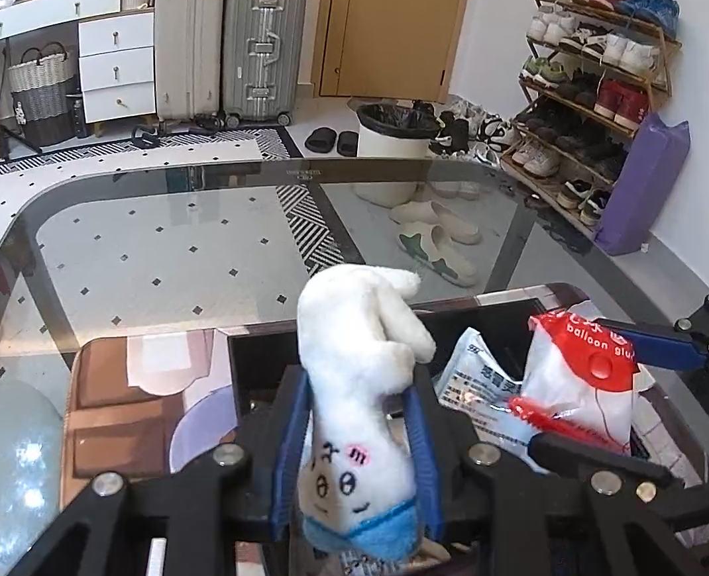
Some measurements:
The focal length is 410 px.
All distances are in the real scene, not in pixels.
(1) What distance is there between point (219, 251) and point (557, 53)?
Solution: 75.0 in
(2) What distance is there between point (114, 325) and point (545, 34)?
Solution: 72.0 in
(3) What distance is there between point (270, 505) and point (687, 179)?
Solution: 69.7 in
(4) How far back from the lens is point (393, 433)?
Solution: 4.3 in
(5) How far is point (687, 179) from where the picture was taken?
Solution: 45.5 in
(6) Tell me the distance between the camera and point (219, 251).
Solution: 13.9 in
(7) In this picture, how far from the camera is point (114, 325)?
Solution: 10.3 in
(8) In terms of depth, which comes first from the camera: point (545, 34) or point (270, 505)?
Solution: point (270, 505)
